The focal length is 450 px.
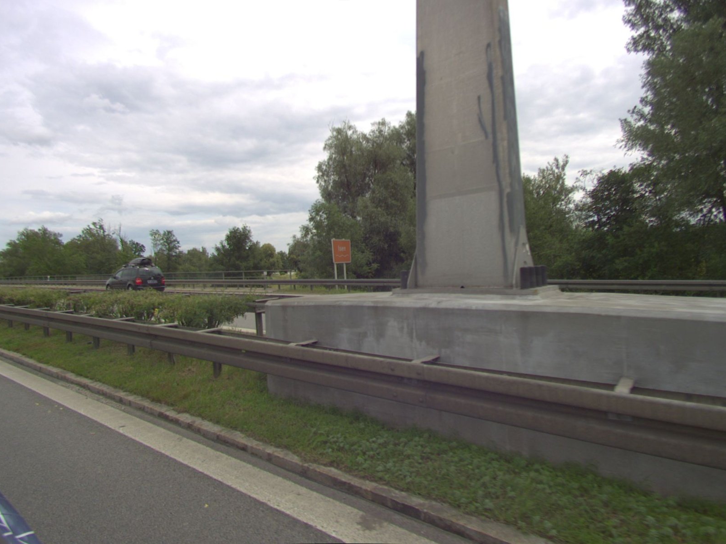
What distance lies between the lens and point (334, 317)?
166 inches

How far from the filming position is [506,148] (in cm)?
374

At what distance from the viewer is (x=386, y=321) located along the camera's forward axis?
3868 millimetres

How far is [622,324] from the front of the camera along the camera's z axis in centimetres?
281

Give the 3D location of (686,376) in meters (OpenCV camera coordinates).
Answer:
(1.80, 0.57, 2.60)

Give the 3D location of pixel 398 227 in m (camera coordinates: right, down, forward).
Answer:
(3.51, -4.36, 45.70)

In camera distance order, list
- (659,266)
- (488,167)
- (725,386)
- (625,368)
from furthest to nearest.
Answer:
(659,266) > (488,167) > (625,368) > (725,386)

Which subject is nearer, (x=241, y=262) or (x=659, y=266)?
(x=659, y=266)

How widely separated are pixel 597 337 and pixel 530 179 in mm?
36954

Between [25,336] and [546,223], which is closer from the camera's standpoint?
[25,336]

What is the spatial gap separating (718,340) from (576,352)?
2.37 ft

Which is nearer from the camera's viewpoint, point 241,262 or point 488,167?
point 488,167

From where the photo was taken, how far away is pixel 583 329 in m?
2.94

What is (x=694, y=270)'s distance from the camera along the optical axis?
2860cm

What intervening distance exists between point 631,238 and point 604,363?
32.3 meters

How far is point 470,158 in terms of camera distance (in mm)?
3925

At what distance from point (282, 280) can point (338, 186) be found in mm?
26155

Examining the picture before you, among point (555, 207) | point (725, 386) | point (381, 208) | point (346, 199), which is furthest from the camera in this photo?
point (346, 199)

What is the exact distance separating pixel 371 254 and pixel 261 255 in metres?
29.7

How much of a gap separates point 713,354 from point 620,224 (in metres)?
35.8

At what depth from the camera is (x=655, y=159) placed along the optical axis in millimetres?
32545

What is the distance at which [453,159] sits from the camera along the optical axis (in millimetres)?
3970

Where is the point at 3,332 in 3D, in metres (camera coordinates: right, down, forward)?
(-8.62, 1.41, 10.53)
